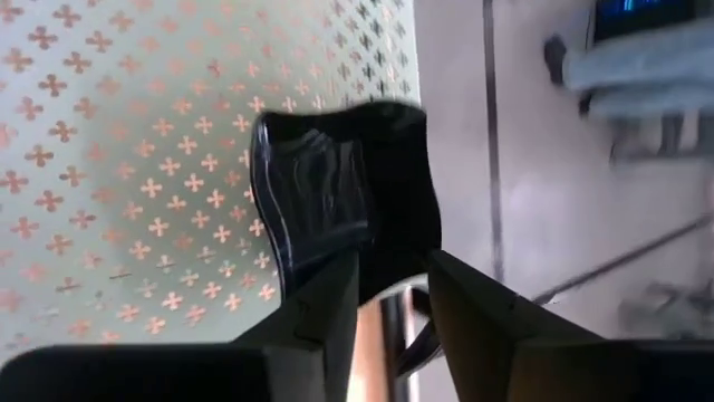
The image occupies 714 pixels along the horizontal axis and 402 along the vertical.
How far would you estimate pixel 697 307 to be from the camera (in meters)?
3.063

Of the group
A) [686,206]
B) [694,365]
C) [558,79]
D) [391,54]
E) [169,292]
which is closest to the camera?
[694,365]

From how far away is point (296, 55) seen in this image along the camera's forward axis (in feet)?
0.564

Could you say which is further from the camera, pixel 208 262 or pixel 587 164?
pixel 587 164

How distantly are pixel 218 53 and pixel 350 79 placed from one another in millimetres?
66

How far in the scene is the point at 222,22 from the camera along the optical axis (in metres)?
0.153

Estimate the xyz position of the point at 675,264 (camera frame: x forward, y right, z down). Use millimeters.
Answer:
(3276, 2885, 573)

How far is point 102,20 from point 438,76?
1.544 meters

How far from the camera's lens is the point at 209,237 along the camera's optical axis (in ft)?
0.511

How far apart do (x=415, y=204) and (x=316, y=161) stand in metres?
0.042

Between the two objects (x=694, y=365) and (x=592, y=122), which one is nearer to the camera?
(x=694, y=365)

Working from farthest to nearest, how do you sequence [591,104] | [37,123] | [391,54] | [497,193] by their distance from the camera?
[591,104] > [497,193] > [391,54] > [37,123]

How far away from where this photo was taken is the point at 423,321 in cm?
39.5

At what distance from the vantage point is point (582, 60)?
6.666ft

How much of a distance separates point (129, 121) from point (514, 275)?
212.7 cm

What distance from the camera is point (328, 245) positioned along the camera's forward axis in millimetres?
132

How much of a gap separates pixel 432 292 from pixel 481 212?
69.91 inches

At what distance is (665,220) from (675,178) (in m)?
0.383

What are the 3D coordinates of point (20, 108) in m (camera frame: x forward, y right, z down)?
(0.120, -0.114, -0.031)

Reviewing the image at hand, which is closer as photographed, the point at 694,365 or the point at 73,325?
the point at 694,365

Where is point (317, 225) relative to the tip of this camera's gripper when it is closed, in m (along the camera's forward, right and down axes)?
(0.021, -0.026, -0.010)

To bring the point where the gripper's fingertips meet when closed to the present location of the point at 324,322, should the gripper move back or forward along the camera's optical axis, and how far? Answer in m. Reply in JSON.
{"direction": "back", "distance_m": 0.046}

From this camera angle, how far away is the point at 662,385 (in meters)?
0.035

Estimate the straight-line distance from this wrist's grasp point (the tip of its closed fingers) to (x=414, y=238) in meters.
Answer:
0.033

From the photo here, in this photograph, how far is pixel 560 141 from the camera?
2.110 m

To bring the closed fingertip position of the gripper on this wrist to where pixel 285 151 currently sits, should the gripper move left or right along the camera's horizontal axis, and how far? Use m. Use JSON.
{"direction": "left", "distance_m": 0.037}

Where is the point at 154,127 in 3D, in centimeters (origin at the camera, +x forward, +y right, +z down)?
(14.2, -8.2, -2.9)
